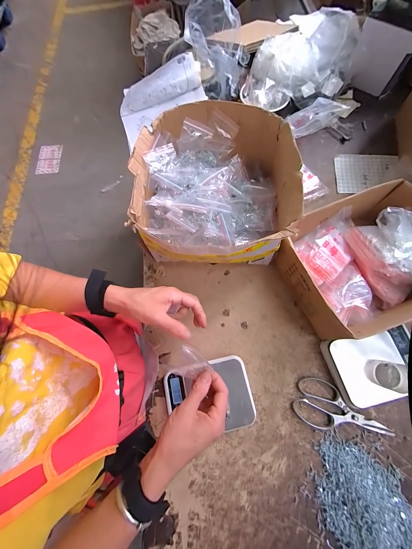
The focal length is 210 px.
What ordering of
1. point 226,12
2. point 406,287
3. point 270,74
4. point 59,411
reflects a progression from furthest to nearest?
1. point 270,74
2. point 226,12
3. point 406,287
4. point 59,411

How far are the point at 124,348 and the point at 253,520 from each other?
43.3 cm

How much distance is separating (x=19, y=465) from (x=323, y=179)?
829 mm

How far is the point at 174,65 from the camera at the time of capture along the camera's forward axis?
78.1 cm

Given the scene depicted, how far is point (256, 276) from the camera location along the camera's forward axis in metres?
0.561

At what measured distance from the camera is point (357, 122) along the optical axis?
27.78 inches

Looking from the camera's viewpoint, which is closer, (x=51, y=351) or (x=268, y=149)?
(x=51, y=351)

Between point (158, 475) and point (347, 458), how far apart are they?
0.420 meters

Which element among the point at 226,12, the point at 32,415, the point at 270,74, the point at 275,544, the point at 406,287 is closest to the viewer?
the point at 32,415

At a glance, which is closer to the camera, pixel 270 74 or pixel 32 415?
pixel 32 415

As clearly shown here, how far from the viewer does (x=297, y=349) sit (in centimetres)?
50.3

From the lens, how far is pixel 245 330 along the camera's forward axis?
0.527 m

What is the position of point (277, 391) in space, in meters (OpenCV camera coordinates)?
(0.165, 0.270, 0.483)

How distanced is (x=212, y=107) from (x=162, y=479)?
649 millimetres

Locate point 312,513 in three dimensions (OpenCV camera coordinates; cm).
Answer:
(21.5, 48.3, 42.1)

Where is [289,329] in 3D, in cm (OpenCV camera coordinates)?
(20.8, 13.7, 51.9)

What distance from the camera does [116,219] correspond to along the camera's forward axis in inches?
66.88

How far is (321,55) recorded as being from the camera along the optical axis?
0.729m

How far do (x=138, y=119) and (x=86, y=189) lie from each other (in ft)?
4.329

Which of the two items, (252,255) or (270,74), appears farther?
(270,74)

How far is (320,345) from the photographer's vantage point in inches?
19.54

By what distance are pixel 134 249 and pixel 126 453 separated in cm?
154.8

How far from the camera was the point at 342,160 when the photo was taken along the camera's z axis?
646 millimetres
